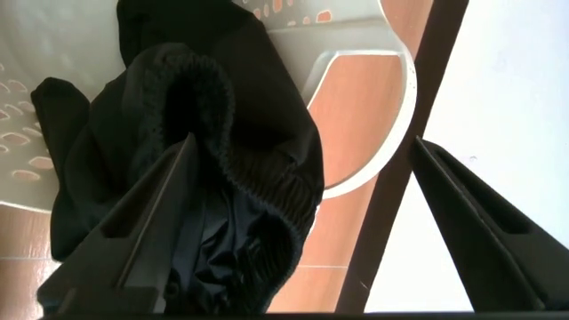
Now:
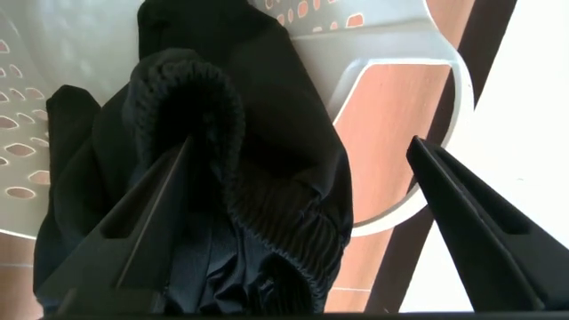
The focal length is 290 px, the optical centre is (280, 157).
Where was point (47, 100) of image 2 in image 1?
[31, 93]
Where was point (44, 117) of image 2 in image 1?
[31, 109]
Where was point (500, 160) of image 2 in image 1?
[455, 137]
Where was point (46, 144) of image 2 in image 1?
[38, 133]
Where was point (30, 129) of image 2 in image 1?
[21, 120]
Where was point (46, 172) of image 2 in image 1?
[45, 158]
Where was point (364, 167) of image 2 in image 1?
[338, 149]
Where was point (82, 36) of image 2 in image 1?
[60, 30]
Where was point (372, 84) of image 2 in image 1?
[342, 71]
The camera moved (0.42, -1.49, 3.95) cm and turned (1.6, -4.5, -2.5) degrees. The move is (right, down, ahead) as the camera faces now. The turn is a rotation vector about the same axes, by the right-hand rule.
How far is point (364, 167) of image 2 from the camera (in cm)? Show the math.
Match in image 1: (338, 149)
Lens distortion: small
Corrected for the turn = (338, 149) rotated by (-1.6, 4.5, 2.5) degrees = (362, 160)
Disparity in y = 160 − 167 = -7 px, too small to triangulate
Depth by eye ≈ 65.9 cm
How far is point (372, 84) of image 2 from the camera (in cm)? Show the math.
Match in image 1: (342, 71)
Lens distortion: small
Corrected for the turn = (342, 71) rotated by (-1.6, 4.5, 2.5) degrees = (369, 81)
Disparity in x = 369 − 372 = -3 px, too small to triangulate
Depth by eye ≈ 61.8 cm
